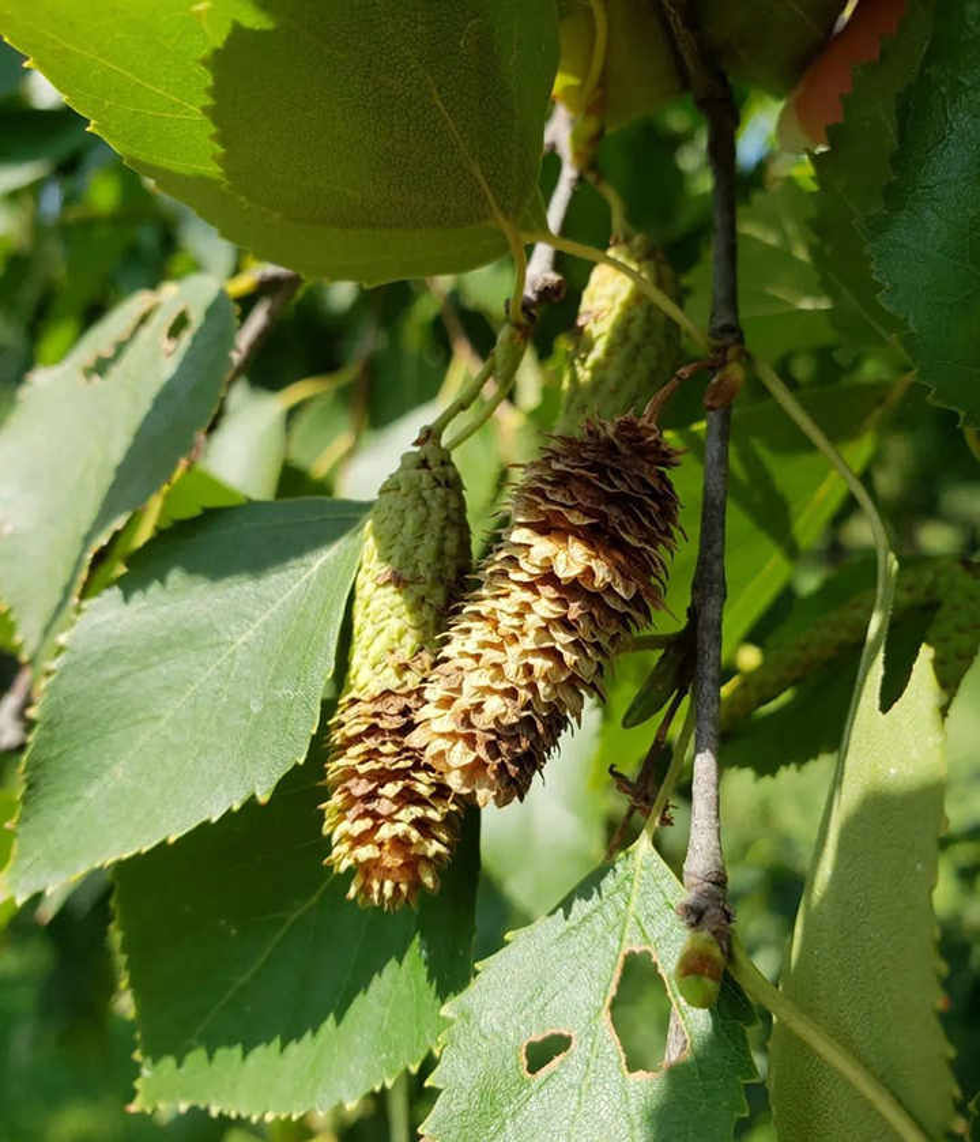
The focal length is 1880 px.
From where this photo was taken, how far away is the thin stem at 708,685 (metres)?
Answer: 0.104 m.
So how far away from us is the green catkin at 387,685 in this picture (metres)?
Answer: 0.113 m.
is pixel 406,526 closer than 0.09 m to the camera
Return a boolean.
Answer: False
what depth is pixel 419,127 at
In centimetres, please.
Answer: 10.9 cm.
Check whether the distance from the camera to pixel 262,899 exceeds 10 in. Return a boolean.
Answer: False
